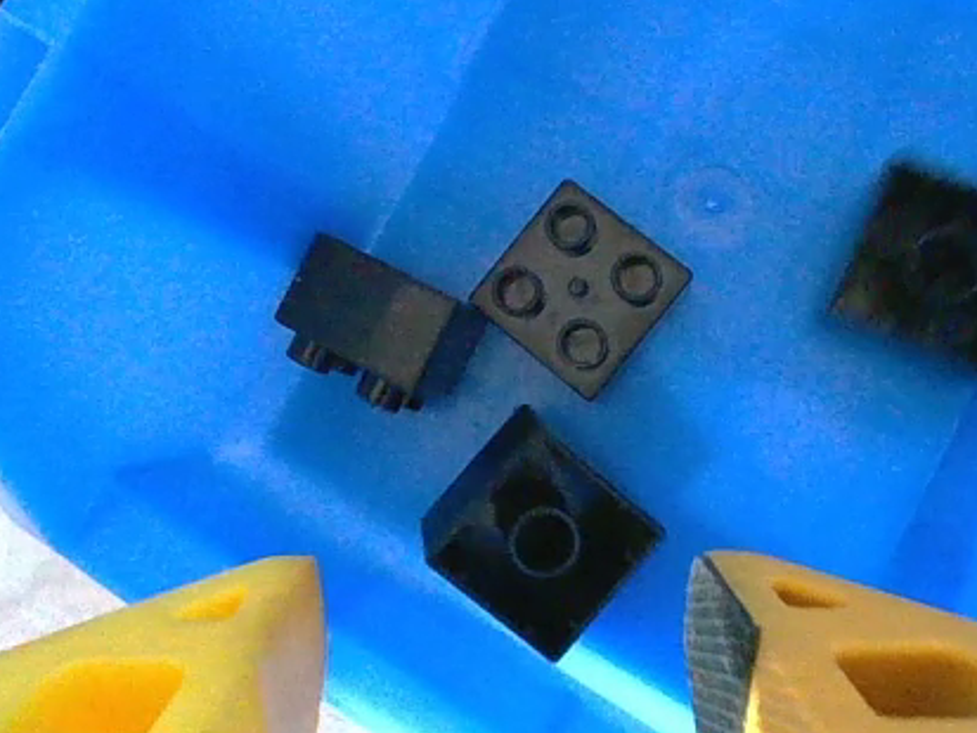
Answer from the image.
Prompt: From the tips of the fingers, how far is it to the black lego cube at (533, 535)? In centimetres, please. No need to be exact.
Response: The gap is 5 centimetres.

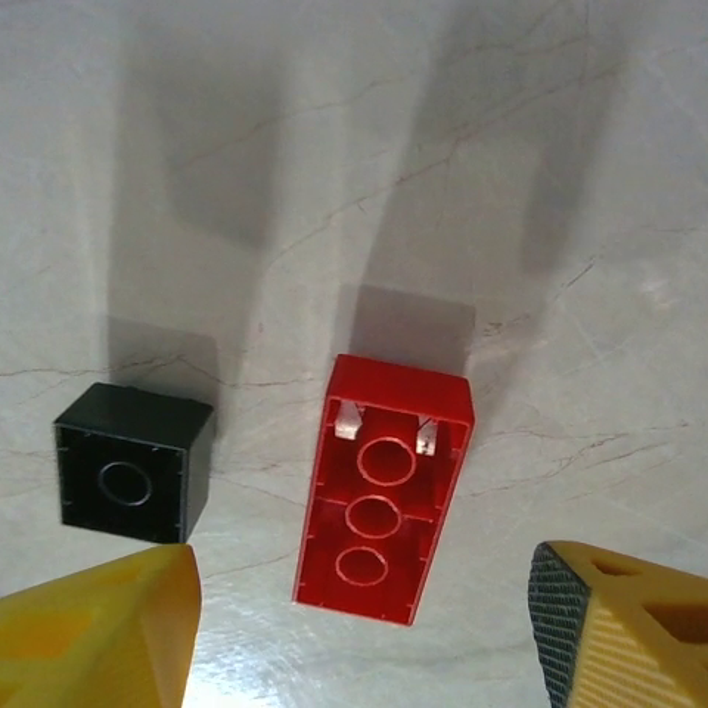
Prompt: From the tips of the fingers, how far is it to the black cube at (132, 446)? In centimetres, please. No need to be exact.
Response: The gap is 7 centimetres.

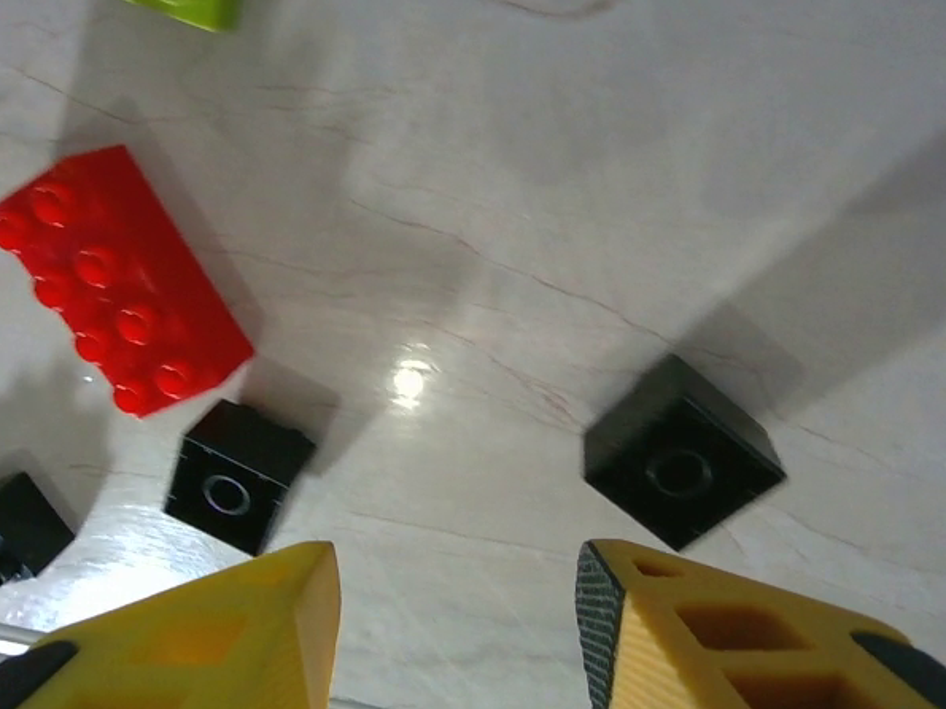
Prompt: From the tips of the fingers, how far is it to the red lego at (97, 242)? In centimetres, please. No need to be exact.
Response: The gap is 11 centimetres.

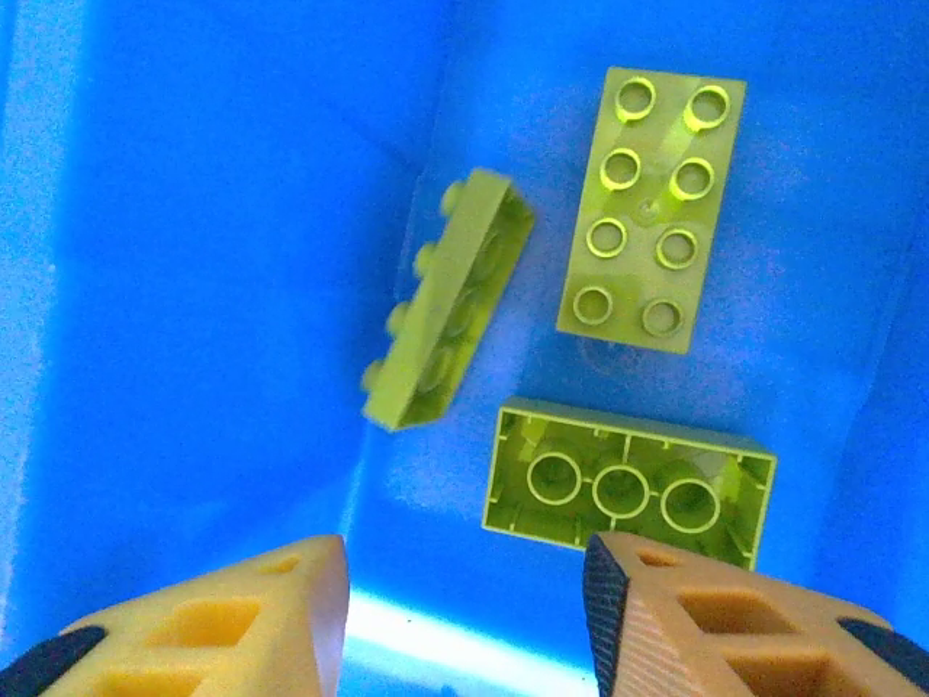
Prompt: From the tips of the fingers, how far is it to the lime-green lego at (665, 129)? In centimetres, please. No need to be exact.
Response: The gap is 11 centimetres.

